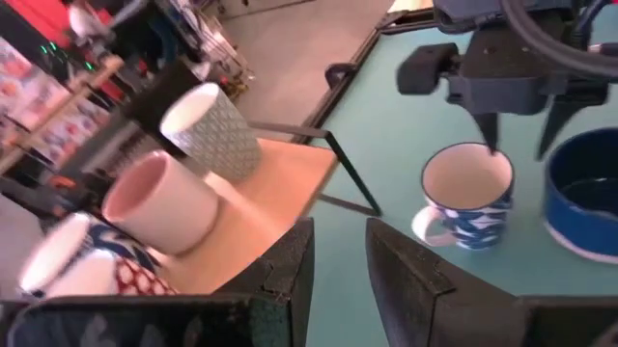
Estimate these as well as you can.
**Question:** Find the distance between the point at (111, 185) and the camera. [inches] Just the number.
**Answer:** 101.1

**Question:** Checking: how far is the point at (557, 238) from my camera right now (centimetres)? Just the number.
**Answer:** 32.2

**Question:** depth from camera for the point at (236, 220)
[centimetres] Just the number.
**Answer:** 37.4

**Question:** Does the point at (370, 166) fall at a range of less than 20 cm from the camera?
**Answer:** No.

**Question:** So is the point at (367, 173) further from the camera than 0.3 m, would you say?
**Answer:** Yes.

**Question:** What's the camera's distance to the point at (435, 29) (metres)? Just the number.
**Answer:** 0.665

